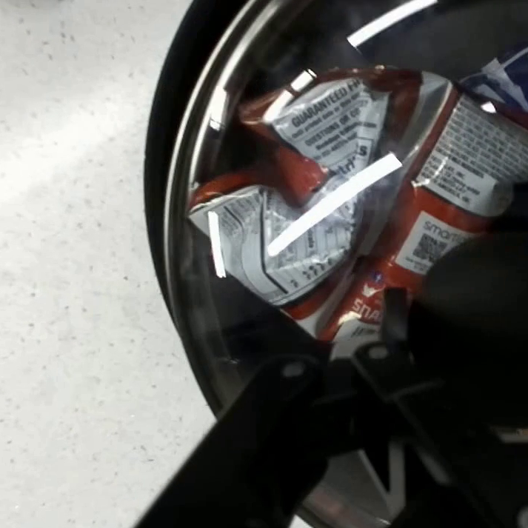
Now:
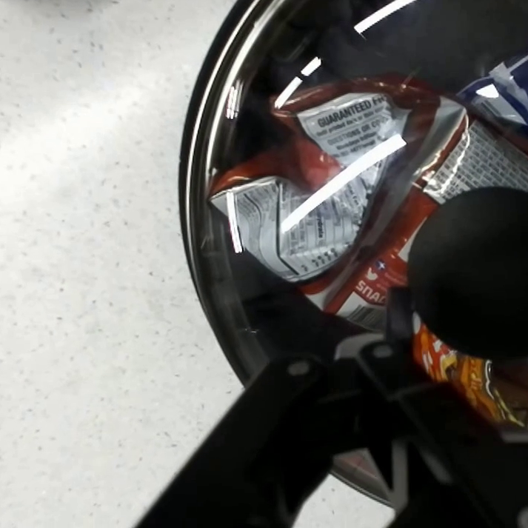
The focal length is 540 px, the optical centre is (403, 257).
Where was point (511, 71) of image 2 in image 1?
[505, 67]
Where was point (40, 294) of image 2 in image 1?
[11, 299]
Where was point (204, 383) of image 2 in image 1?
[181, 395]
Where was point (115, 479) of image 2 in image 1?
[89, 493]
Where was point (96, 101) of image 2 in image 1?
[68, 96]
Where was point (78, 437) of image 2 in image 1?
[51, 449]
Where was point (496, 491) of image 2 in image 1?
on the gripper
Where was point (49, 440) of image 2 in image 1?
[22, 452]
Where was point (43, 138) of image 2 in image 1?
[13, 134]
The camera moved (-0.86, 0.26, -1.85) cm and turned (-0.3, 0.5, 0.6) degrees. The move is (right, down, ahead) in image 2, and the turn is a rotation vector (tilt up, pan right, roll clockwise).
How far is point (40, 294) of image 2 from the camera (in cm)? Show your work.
In image 1: (11, 299)
Lens distortion: small
With the camera's turn undone = (11, 299) rotated by (0.3, -0.5, -0.6) degrees = (4, 301)
Parallax in x = 4 - 40 = -36 px
Pixels from centre = 4 - 403 = -399 px
Depth = (focal length * move right - pixels from centre * move ahead) / parallax = (540 * (-0.86) - (-399) * (-1.85)) / (-36) = (-464.4 - 738.15) / (-36) = -1202.55 / (-36) = 33.4 cm
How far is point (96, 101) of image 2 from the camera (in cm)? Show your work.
In image 1: (68, 96)
Lens distortion: small
With the camera's turn undone = (68, 96) rotated by (0.3, -0.5, -0.6) degrees = (59, 96)
Parallax in x = 59 - 96 = -37 px
Pixels from centre = 59 - 403 = -344 px
Depth = (focal length * move right - pixels from centre * move ahead) / parallax = (540 * (-0.86) - (-344) * (-1.85)) / (-37) = (-464.4 - 636.4) / (-37) = -1100.8 / (-37) = 29.8 cm
